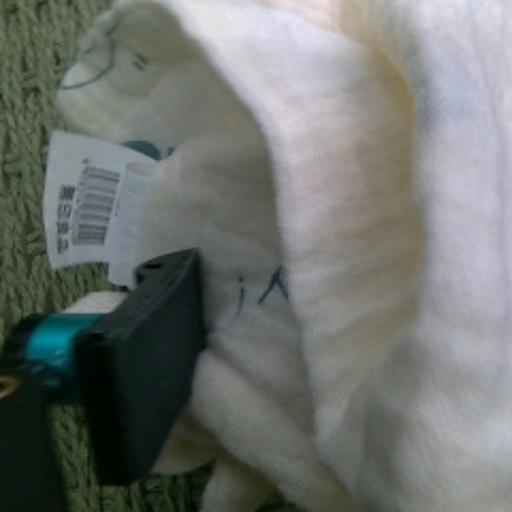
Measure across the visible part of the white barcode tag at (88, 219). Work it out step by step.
Actual size: about 3.0 cm
Edge pixels: (79, 263), (105, 142)
Size in the image = sqrt((105 - 79)^2 + (263 - 142)^2) = 124 px
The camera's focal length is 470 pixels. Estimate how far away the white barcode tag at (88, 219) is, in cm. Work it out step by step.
Depth = focal length * actual size / size in the image = 470 * 3.0 / 124 = 11.4 cm
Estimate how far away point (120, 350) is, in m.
0.066
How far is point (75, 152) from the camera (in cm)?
11.1
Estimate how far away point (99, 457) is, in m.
0.068
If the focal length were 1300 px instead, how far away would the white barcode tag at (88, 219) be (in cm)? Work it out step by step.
Depth = focal length * actual size / size in the image = 1300 * 3.0 / 124 = 31.5 cm
